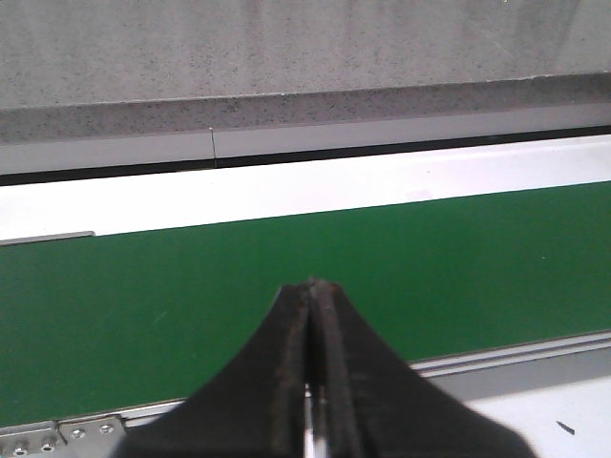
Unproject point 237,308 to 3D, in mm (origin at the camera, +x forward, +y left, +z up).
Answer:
(330, 49, -71)

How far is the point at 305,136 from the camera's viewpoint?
562 mm

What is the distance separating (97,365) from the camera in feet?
0.97

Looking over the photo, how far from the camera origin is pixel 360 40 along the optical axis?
619 millimetres

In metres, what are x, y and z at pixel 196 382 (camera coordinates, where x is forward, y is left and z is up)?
(0.288, 0.067, -0.107)

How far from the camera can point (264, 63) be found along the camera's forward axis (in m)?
0.56

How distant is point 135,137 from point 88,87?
2.71 inches

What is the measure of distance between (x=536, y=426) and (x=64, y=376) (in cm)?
32.2

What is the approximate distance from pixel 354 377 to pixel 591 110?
0.67m

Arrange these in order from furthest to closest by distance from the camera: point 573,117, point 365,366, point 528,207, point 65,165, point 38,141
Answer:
point 573,117, point 65,165, point 38,141, point 528,207, point 365,366

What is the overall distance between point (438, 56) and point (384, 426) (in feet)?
1.94

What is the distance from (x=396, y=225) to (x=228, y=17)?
43.3 centimetres

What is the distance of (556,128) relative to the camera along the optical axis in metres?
0.63

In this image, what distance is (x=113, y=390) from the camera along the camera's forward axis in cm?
28.3

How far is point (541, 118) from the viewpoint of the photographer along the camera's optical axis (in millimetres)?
612

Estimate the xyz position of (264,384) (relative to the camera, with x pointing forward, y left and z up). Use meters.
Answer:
(0.073, 0.006, -0.027)

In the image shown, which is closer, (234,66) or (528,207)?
(528,207)

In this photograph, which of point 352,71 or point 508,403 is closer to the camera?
point 508,403

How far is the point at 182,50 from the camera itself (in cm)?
57.8

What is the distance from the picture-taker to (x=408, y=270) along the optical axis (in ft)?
1.18

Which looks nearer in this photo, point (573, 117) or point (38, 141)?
point (38, 141)

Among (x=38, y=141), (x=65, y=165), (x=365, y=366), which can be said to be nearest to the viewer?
(x=365, y=366)

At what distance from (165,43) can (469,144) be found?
411 millimetres
